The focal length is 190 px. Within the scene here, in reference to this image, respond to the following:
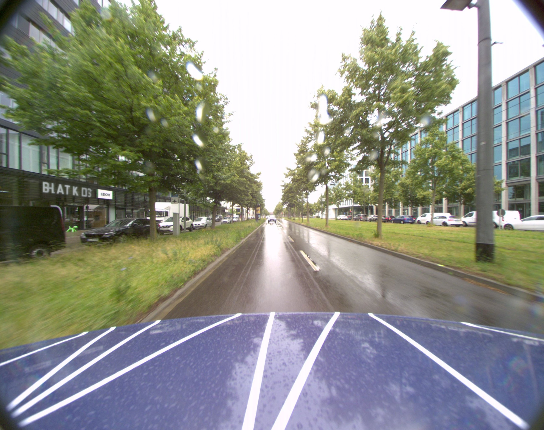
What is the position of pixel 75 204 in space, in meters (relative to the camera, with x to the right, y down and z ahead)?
(-22.41, -1.40, 21.67)

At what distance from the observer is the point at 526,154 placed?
30.3m

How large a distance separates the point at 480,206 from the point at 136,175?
10732 millimetres

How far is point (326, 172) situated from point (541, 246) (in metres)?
12.2

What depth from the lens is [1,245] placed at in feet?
18.2

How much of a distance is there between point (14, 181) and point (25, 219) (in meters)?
14.8

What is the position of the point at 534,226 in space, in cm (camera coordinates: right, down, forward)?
(2131, 80, 1558)

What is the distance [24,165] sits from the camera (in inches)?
598

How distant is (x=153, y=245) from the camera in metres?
9.27

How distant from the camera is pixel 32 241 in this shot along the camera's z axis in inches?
247

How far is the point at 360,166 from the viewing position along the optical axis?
11.2 meters

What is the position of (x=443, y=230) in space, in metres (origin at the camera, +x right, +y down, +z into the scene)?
(14.17, 1.06, 15.89)

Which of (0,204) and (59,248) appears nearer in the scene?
(59,248)

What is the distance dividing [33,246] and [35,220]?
2.82 feet

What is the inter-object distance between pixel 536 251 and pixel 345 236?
6775 mm

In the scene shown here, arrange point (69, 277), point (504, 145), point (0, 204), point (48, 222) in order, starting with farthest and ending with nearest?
point (504, 145), point (0, 204), point (48, 222), point (69, 277)

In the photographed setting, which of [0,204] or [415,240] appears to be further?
[0,204]

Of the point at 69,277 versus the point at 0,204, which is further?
the point at 0,204

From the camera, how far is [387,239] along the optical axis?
10787 mm

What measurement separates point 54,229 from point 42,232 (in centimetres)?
33

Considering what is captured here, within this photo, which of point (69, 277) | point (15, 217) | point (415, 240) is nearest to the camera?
point (69, 277)

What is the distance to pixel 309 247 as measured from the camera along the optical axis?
9199 mm

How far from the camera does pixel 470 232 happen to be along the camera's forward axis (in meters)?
13.3
